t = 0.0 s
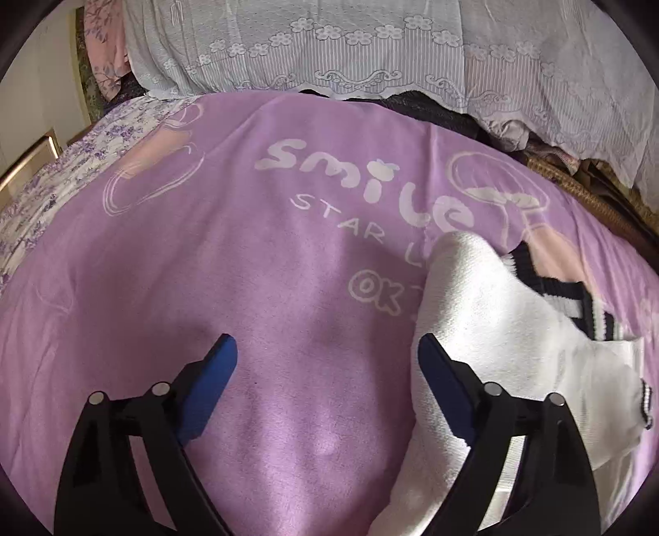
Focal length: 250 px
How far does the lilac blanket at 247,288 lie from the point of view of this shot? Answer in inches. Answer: 6.2 inches
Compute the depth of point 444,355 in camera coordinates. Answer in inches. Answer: 3.6 inches
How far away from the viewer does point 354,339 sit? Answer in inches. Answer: 5.9 inches
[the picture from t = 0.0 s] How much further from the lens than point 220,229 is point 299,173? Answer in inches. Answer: 1.9 inches
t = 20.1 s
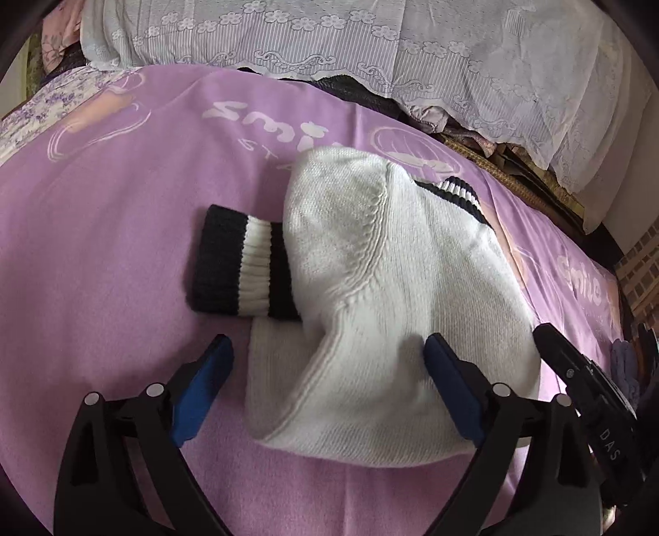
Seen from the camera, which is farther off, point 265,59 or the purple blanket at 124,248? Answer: Point 265,59
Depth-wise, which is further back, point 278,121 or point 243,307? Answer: Point 278,121
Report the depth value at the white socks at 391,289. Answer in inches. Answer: 4.5 inches
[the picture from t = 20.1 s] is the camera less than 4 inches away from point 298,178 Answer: No
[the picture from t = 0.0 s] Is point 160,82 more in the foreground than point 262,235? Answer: No
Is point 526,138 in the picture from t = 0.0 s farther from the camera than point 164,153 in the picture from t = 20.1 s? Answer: Yes
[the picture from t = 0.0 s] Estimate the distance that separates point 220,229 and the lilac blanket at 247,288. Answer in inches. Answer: 2.5 inches
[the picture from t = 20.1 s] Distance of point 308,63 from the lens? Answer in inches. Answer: 16.4 inches
